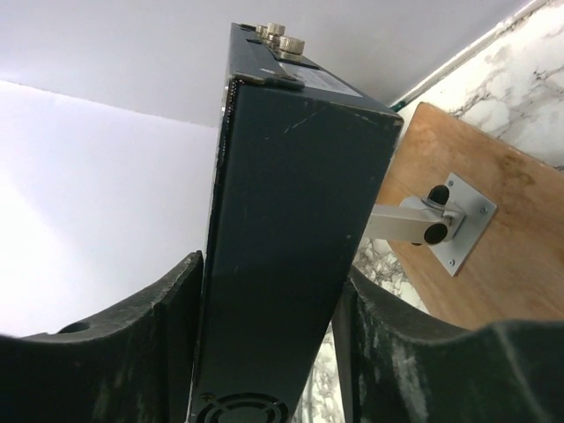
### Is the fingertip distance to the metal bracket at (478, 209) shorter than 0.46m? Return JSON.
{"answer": true}

